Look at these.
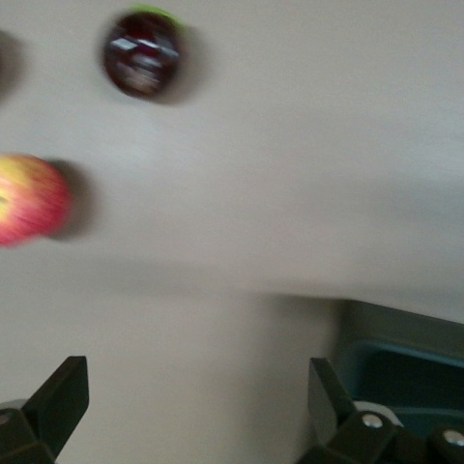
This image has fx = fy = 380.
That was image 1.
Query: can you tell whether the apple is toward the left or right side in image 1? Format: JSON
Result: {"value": "left"}
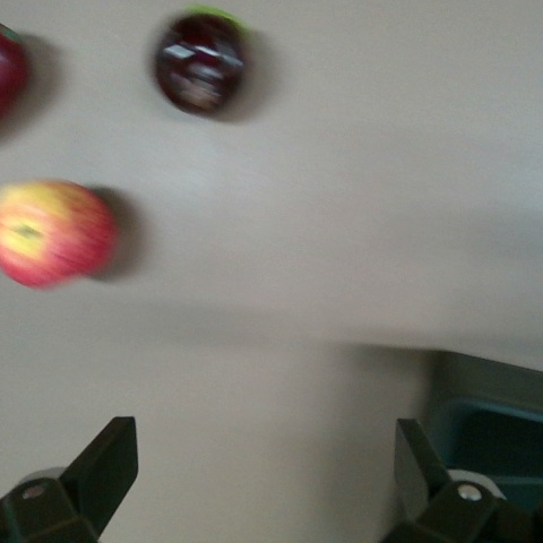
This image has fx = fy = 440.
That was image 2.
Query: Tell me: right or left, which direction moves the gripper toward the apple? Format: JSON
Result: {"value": "left"}
